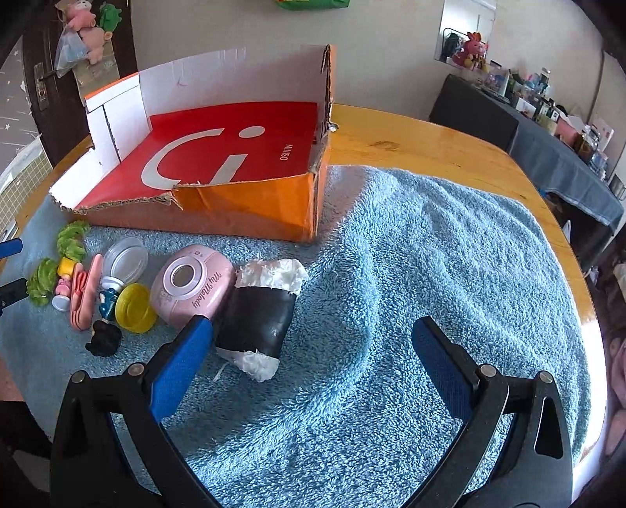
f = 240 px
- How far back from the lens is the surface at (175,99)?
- around 22.5 centimeters
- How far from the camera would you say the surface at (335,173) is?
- around 20.4 centimeters
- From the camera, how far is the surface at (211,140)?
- around 24.2 centimeters
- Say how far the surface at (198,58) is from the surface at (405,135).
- around 28.6 centimeters
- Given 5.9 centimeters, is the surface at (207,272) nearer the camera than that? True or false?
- false
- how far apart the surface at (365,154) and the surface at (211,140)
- around 17.6 centimeters
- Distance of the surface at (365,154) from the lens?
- around 24.1 centimeters
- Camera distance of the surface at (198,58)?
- around 19.3 centimeters
